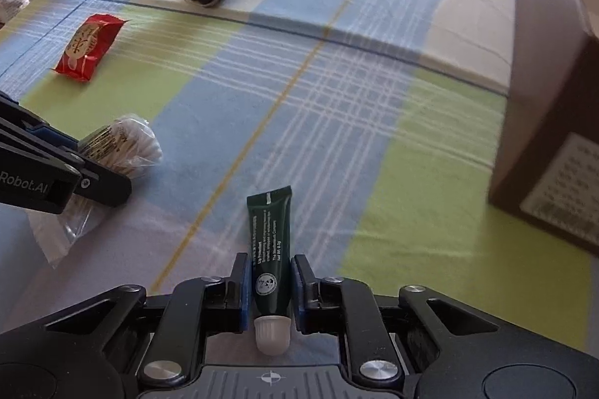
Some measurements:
From the image, the width of the green tube @ column 269, row 209 is estimated at 1.5cm.
The green tube @ column 269, row 209 and the red snack packet @ column 94, row 38 are 21.4cm apart.
The scene depth at the red snack packet @ column 94, row 38 is 26.0cm.
